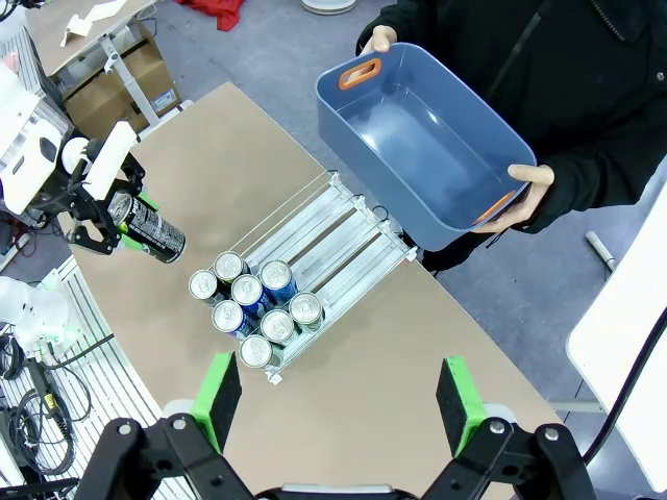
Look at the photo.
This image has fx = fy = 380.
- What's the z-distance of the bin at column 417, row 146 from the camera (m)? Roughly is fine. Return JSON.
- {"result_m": 0.56}
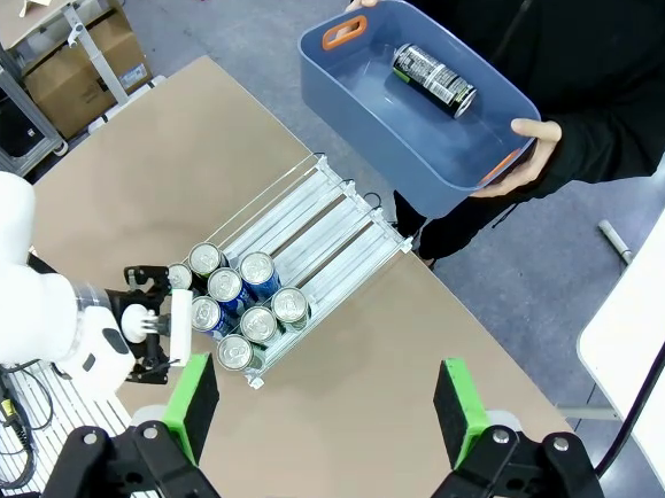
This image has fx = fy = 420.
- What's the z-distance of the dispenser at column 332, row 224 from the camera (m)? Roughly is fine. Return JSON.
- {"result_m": 0.77}
